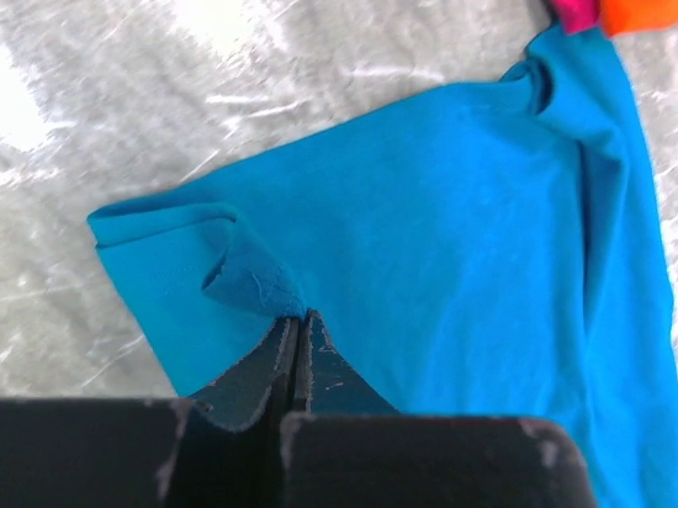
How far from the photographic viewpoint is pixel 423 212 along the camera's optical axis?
0.759ft

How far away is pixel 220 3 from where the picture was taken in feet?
0.567

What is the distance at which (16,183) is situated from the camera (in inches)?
6.79

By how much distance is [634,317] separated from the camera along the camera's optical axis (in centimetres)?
30.0

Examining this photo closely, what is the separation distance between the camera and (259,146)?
0.644 feet

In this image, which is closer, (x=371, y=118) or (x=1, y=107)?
(x=1, y=107)

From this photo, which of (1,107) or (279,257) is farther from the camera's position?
(279,257)

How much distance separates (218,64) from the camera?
181mm

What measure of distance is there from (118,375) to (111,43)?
13.8cm

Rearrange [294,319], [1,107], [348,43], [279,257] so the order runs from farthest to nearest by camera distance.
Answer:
1. [279,257]
2. [348,43]
3. [1,107]
4. [294,319]

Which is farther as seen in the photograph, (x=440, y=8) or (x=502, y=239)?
(x=502, y=239)

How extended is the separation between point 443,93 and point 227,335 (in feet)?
0.466

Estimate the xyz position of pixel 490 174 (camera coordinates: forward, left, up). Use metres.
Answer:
(0.236, -0.073, 0.038)

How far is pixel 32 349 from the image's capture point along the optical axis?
19.6 cm

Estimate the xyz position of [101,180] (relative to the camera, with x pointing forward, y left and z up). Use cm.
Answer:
(18.1, 9.1, 2.8)

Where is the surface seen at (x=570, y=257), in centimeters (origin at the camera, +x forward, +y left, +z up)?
(26.4, -12.5, -0.2)

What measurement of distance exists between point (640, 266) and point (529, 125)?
122mm

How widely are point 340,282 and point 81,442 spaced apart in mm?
200

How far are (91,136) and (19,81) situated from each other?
28mm

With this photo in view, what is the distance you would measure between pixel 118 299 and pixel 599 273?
0.245 metres

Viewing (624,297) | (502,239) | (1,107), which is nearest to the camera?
(1,107)

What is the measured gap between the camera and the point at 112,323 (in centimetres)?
20.3

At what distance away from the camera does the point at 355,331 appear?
244mm
